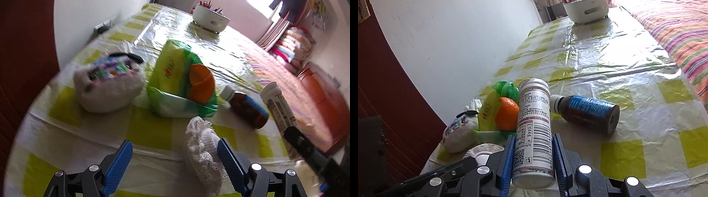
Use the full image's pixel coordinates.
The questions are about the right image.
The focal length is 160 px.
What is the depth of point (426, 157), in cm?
34.4
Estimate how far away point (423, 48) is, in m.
0.49
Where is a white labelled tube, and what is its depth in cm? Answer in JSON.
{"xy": [533, 131], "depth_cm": 11.5}
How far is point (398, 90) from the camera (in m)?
0.29
